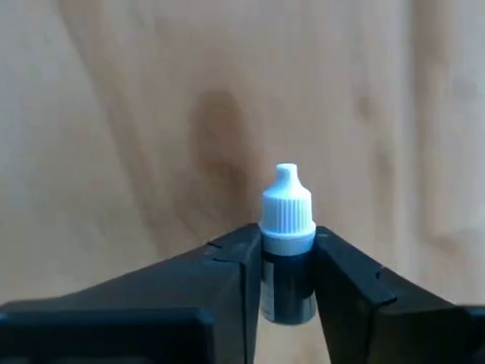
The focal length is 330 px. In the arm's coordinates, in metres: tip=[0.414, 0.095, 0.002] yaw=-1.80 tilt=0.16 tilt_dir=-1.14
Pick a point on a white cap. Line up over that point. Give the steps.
White cap: at (288, 206)
Spot straight below the gripper: (289, 239)
Gap right in the image ≈ -0.004 m
Gap up in the image ≈ 0.017 m
Image right, in the arm's axes = (cos(yaw), sin(yaw)) = (cos(-1.80), sin(-1.80)) = (-0.227, -0.974)
Image up, in the arm's axes = (-sin(yaw), cos(yaw)) = (0.974, -0.227)
Move = gap right × image right + gap up × image up = -0.004 × (-0.227, -0.974) + 0.017 × (0.974, -0.227) = (0.017, 0.000) m
Target = tip + move = (0.414, 0.095) + (0.017, 0.000) = (0.431, 0.095) m
Length of the move = √(0.017² + 0.000²) = 0.017 m
Already lined up (within 0.02 m)? 0.017 < 0.02, so yes
